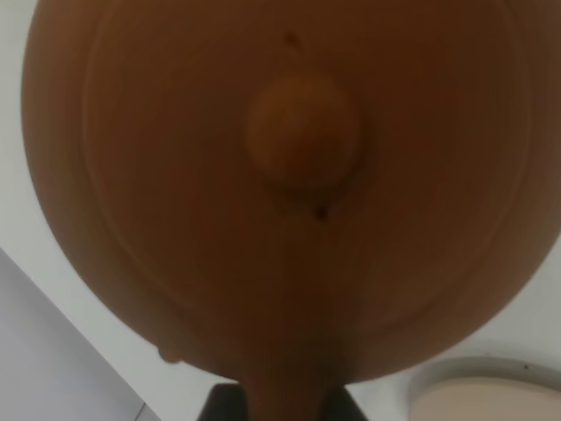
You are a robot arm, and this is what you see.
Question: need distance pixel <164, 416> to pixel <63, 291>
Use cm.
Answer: 11.2

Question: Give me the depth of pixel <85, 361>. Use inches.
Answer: 16.5

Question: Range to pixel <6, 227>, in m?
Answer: 0.367

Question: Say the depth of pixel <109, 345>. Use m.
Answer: 0.413

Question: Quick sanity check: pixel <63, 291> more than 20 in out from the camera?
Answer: no

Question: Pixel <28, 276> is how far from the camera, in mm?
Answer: 384

